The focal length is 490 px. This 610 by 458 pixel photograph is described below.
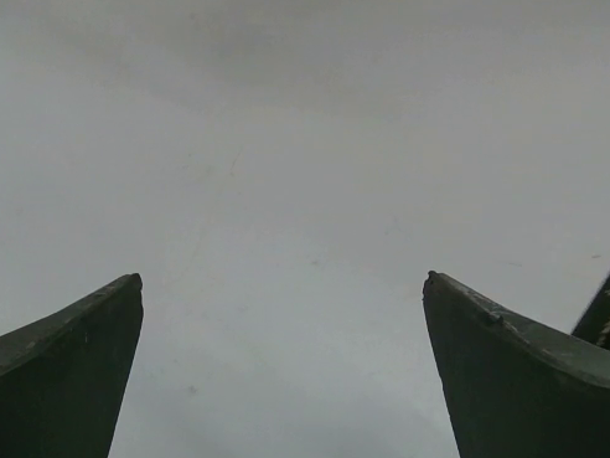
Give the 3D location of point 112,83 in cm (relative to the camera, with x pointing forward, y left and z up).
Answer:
(50.1, 20.4, 15.3)

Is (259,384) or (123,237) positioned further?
(123,237)

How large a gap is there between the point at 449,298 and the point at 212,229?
349mm

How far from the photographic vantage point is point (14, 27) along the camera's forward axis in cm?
54.9

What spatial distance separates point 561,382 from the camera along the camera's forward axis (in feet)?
0.25

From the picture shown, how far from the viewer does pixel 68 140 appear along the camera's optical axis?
20.28 inches

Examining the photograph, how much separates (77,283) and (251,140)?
0.792 feet

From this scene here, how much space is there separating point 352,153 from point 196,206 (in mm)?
157

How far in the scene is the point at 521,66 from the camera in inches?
14.90

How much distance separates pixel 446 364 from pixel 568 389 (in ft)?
0.18

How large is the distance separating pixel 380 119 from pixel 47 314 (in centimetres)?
40.1

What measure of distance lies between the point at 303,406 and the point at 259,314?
0.285ft

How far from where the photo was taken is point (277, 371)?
42.5cm

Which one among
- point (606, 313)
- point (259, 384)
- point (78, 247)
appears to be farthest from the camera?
point (78, 247)

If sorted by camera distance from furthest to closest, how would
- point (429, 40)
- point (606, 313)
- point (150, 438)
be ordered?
point (150, 438)
point (429, 40)
point (606, 313)

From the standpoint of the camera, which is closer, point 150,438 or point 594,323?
point 594,323

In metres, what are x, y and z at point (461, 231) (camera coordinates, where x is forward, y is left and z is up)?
(0.385, -0.123, -0.002)

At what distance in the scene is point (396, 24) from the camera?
41.0 centimetres

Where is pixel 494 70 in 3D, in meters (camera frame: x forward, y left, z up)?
(0.384, -0.149, 0.125)

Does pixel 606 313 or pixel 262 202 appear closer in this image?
pixel 606 313

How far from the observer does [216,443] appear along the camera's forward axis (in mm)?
439

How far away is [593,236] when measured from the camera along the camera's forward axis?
35.7 cm

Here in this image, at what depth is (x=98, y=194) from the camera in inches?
19.61
